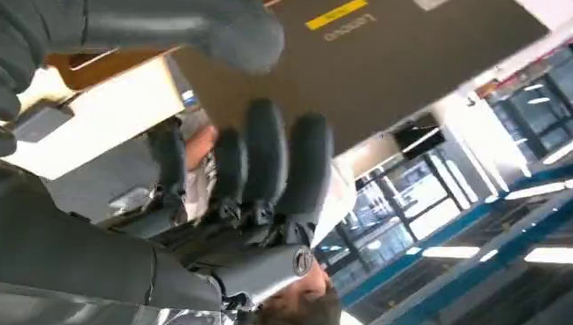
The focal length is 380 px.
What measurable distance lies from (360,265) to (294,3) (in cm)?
495.0

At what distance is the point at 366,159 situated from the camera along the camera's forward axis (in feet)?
10.220

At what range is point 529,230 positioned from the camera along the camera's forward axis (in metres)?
3.709

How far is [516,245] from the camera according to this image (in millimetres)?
3720

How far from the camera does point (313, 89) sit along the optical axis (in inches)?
15.16

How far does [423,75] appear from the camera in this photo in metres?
0.392

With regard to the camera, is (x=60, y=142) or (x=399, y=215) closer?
(x=60, y=142)

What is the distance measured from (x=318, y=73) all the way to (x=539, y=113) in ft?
18.348

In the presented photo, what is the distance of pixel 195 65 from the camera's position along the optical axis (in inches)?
15.66

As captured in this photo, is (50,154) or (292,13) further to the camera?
(50,154)

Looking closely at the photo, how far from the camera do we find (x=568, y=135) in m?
4.866

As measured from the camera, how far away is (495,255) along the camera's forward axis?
3674mm

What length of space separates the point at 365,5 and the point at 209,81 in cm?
19.5

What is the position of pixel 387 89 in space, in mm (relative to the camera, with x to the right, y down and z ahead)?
(100, -72, 384)

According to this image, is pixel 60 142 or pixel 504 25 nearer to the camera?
pixel 504 25

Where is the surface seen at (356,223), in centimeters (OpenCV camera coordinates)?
(91.9, 81.6, 507.1)

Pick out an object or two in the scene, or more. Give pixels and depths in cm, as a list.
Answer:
- laptop lid [397,35]: 41.3 cm

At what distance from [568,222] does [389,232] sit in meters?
1.960
